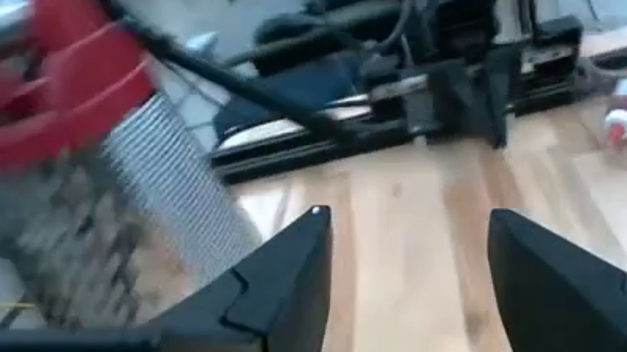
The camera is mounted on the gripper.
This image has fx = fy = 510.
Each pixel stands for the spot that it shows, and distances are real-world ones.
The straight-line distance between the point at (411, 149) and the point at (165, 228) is 38.5 centimeters.
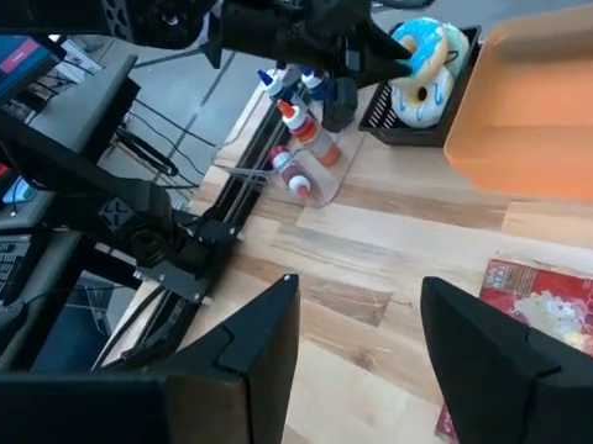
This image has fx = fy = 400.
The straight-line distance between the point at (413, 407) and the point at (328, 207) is 27.5 centimeters.
